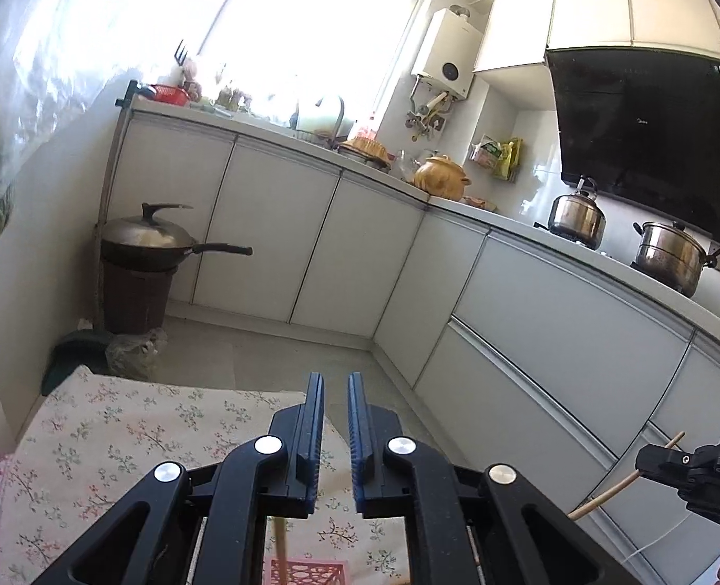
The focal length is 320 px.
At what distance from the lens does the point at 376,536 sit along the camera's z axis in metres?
0.354

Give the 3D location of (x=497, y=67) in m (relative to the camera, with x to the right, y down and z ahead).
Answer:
(0.709, -1.129, 1.232)

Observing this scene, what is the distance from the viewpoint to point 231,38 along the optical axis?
4.101 ft

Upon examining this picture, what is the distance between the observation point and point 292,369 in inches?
46.11

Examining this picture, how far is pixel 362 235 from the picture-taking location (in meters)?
1.273

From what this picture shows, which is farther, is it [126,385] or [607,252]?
[607,252]

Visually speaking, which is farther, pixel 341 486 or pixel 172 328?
pixel 172 328

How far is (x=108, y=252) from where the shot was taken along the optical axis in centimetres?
67.2

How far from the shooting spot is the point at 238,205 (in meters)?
1.045

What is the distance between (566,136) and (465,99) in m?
0.721

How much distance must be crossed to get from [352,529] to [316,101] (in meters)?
1.497

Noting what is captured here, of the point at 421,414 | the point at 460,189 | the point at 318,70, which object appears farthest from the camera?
the point at 318,70

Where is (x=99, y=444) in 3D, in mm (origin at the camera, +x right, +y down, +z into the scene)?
(-343, 201, 290)

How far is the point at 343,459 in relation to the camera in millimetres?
477

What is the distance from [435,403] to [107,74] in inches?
55.73

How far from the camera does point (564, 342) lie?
0.694m

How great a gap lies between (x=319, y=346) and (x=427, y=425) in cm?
58.4

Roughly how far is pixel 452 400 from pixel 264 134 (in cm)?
109.0

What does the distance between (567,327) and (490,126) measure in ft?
4.365

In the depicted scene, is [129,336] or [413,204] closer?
[129,336]

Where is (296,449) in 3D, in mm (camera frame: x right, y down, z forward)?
(-17, 43, 80)

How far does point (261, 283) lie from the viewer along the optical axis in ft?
3.937

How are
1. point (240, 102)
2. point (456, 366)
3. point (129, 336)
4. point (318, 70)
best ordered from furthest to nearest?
1. point (318, 70)
2. point (240, 102)
3. point (456, 366)
4. point (129, 336)
